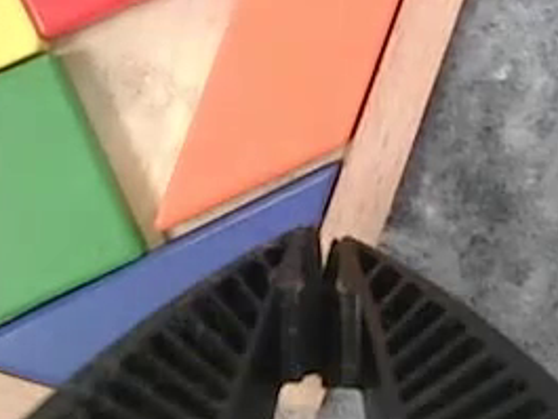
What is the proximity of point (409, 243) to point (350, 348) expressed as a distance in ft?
0.165

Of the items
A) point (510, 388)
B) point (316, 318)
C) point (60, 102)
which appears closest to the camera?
point (510, 388)

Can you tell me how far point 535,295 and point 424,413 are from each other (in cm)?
7.9

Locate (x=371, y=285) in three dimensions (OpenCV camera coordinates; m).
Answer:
(0.012, 0.010, 0.124)

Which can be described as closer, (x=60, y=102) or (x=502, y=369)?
(x=502, y=369)

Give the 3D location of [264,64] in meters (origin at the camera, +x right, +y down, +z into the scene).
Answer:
(-0.003, -0.024, 0.157)

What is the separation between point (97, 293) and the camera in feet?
0.524

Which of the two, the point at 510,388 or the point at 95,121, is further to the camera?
the point at 95,121

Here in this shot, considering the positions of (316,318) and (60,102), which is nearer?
(316,318)

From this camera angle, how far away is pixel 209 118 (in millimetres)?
158

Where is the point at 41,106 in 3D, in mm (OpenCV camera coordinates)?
(-37, -17, 155)

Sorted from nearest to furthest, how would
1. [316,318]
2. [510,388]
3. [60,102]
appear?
[510,388], [316,318], [60,102]

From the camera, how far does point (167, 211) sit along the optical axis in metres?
0.160

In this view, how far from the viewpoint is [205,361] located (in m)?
0.111

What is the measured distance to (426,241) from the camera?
16.9cm

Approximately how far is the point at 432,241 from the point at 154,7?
63 mm

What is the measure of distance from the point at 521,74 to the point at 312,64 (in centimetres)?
3.9

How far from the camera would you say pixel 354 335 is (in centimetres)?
12.1

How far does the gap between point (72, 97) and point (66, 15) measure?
0.043ft

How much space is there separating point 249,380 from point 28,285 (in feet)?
0.208

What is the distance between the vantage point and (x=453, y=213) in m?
0.168

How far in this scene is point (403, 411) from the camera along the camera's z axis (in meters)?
0.098

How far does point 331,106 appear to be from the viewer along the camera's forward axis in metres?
0.158
